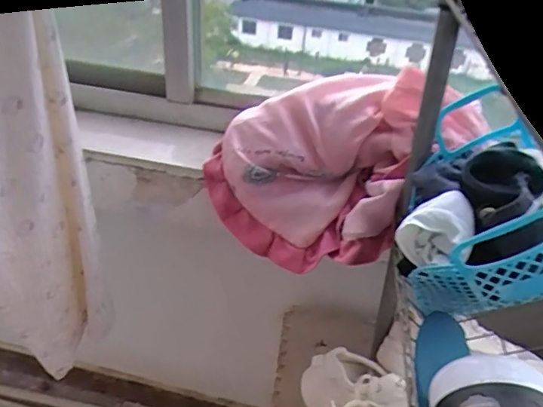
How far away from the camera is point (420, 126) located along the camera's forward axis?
0.58 meters

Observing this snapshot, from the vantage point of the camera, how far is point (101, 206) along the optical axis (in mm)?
827

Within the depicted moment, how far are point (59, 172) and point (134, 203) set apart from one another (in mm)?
184

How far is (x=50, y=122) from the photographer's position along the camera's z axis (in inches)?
26.32

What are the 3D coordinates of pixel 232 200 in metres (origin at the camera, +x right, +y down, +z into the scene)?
(-0.059, -0.005, 0.754)

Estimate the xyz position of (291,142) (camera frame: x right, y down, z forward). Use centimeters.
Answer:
(2.9, -8.8, 70.3)

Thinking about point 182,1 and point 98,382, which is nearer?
point 182,1

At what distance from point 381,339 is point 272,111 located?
1.320ft

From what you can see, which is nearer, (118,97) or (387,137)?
(387,137)

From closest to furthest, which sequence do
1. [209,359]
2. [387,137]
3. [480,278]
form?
[480,278]
[387,137]
[209,359]

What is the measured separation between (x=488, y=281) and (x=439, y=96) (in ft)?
0.69

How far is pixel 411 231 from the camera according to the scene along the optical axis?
1.695 ft

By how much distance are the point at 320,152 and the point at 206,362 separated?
0.82 meters

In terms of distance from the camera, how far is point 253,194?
72.3 cm

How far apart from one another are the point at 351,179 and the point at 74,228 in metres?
0.42

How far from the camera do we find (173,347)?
1272 mm

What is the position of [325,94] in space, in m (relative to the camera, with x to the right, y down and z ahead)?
(0.078, -0.158, 0.712)

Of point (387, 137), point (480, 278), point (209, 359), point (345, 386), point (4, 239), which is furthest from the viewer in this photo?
point (209, 359)

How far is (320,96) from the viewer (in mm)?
711

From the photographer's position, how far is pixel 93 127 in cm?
85.7

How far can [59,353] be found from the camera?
2.528 feet

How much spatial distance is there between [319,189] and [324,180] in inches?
0.62

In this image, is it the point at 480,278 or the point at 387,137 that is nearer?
the point at 480,278
